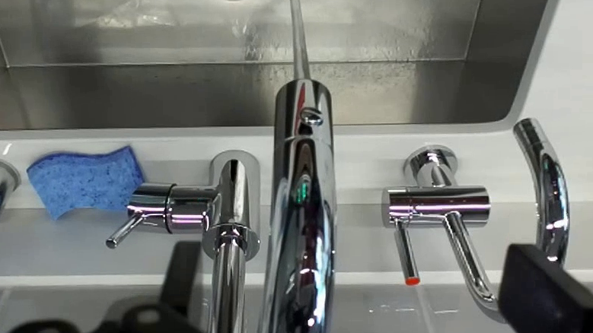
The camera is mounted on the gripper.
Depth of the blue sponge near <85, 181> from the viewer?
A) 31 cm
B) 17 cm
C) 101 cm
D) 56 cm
D
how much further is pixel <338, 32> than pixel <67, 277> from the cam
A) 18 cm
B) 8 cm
A
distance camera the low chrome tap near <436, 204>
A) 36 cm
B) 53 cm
B
